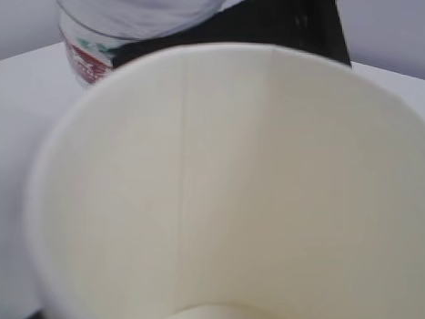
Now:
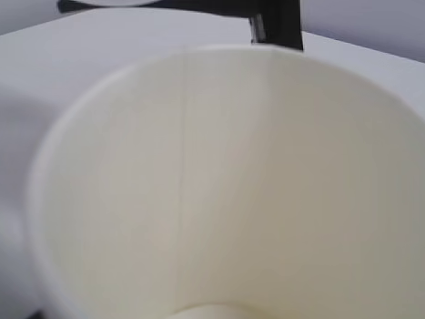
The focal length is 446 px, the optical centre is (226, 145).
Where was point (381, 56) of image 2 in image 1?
[385, 74]
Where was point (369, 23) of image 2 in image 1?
[373, 41]
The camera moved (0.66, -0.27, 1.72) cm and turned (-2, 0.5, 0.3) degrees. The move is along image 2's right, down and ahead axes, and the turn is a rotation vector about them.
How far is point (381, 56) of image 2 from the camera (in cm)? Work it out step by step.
Match in image 1: (385, 74)
Lens distortion: small
With the camera's turn undone = (385, 74) rotated by (2, -0.5, -0.3) degrees = (381, 57)
Disparity in y = 57 − 56 = 1 px, too small to triangulate
Depth ≈ 57.1 cm
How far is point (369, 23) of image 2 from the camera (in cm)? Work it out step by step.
Match in image 1: (373, 41)
Lens distortion: small
With the camera's turn undone = (373, 41) rotated by (2, -0.5, -0.3) degrees = (369, 24)
Disparity in y = 24 − 23 = 1 px, too small to triangulate
Depth ≈ 58.5 cm
